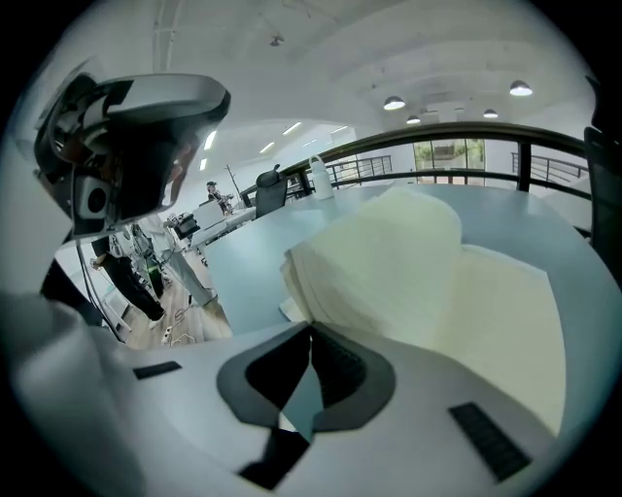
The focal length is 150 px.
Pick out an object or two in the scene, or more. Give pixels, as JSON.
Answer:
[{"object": "curved pages", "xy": [389, 261]}]

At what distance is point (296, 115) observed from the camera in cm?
252.2

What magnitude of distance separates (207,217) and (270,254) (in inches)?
64.99

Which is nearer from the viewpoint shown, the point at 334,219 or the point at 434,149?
the point at 334,219

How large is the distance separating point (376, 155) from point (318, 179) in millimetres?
5895

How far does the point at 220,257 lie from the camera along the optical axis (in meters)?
0.42

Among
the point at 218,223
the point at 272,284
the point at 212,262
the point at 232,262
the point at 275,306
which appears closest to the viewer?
the point at 275,306

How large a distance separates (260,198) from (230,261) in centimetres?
110.1

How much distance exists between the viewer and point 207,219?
4.824 ft

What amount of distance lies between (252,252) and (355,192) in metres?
0.54

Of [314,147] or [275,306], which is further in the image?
[314,147]

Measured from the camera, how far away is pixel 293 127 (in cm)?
446.6

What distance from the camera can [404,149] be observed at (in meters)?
4.91

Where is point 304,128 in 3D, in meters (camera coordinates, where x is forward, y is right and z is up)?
(4.568, -0.325, 4.553)

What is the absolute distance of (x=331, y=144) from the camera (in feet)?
15.19

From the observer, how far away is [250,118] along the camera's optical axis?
199.1 centimetres

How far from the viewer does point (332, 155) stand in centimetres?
86.1

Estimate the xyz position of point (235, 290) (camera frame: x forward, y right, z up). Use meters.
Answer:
(0.239, -0.139, -0.073)
